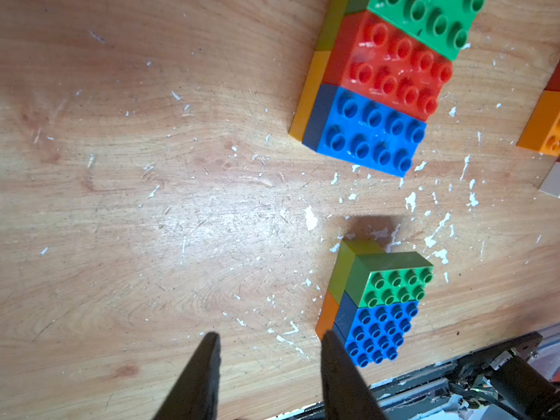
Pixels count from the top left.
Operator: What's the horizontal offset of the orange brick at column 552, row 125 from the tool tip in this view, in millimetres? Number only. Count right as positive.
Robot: +242
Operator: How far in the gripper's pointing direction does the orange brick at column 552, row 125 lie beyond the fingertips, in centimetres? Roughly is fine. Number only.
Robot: 17
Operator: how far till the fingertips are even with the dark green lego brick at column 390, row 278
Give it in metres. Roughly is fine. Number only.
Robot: 0.09
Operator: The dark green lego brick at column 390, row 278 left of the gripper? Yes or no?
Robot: No
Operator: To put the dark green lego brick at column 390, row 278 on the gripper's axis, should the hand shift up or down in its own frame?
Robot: down
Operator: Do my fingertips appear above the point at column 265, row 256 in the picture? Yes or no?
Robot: No
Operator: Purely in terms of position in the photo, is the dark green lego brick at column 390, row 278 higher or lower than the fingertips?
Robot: Higher
